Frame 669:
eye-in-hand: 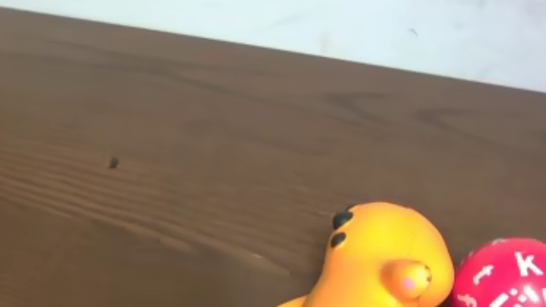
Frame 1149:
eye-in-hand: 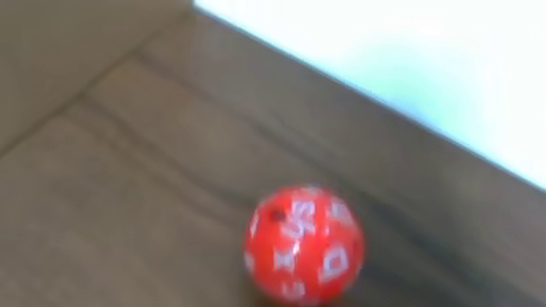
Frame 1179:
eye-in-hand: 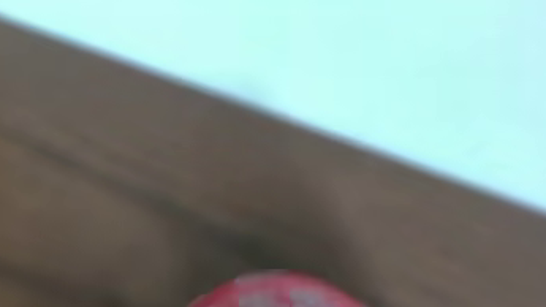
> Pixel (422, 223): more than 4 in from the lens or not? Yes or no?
yes
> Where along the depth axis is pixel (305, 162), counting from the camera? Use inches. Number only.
9.6
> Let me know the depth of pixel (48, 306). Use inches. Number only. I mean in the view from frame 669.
10.8
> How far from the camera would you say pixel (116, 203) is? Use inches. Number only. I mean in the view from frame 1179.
8.1
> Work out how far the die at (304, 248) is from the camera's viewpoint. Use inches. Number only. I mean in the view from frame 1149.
9.9
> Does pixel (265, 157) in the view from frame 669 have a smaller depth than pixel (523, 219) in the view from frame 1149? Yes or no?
no
